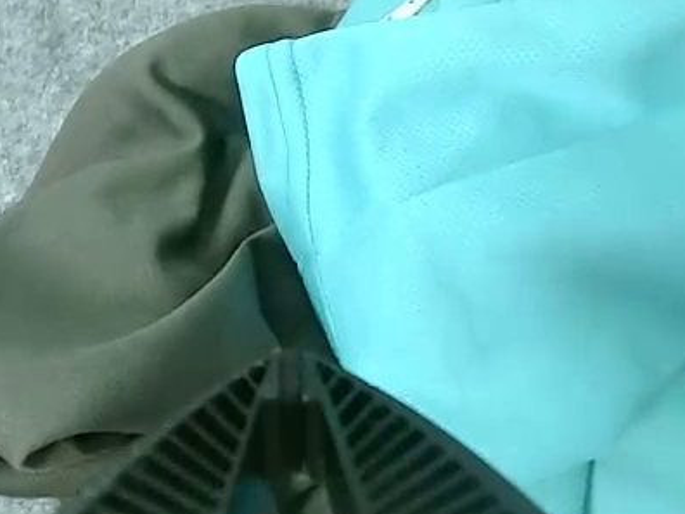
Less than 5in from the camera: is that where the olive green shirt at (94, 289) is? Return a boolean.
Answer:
false
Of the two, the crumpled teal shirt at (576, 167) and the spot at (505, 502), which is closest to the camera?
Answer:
the spot at (505, 502)
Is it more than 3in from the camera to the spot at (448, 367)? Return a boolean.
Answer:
true
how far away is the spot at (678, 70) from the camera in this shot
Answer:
approx. 7.1in
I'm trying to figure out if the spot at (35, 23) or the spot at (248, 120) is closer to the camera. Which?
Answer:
the spot at (248, 120)
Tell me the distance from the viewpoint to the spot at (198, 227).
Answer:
approx. 9.0in
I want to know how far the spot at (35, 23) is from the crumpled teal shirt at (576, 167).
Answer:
approx. 8.8in
